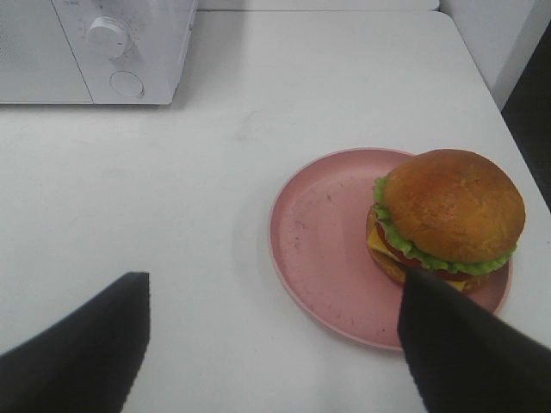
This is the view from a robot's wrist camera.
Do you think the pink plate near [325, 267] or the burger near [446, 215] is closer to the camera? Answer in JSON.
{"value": "burger"}
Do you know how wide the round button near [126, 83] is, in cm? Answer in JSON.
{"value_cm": 3.6}
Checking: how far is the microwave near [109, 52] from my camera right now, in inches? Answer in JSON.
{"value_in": 17.4}
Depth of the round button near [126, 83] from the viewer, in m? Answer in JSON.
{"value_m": 0.491}
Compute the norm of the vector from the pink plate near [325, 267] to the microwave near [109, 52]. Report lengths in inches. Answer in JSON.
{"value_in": 12.0}
